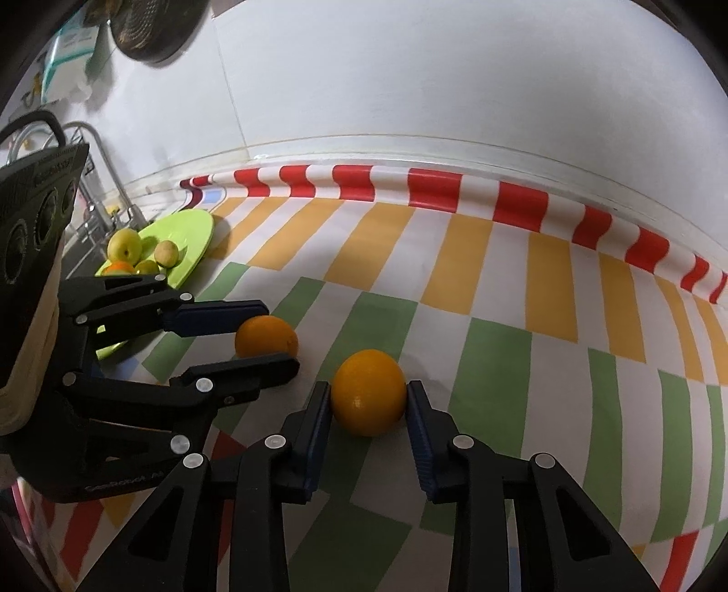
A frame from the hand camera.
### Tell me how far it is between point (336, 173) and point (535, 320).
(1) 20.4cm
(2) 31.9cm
(1) 20.4cm

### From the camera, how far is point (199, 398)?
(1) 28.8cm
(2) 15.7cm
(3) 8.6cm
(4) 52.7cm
(3) 8.6cm

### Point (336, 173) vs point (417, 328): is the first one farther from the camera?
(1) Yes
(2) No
(1) Yes

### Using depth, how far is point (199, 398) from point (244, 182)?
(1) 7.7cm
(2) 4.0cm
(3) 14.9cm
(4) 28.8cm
(4) 28.8cm

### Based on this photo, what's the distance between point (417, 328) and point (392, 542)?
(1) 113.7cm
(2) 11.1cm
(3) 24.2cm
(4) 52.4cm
(2) 11.1cm

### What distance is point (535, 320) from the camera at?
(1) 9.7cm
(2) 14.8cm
(2) 14.8cm

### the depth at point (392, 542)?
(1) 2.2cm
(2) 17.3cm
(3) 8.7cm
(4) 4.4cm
(3) 8.7cm

